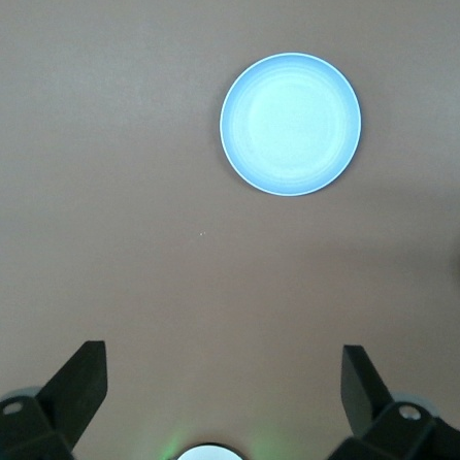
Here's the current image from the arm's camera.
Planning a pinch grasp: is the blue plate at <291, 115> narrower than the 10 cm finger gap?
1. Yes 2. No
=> 2. No
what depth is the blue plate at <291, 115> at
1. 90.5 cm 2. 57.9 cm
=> 2. 57.9 cm
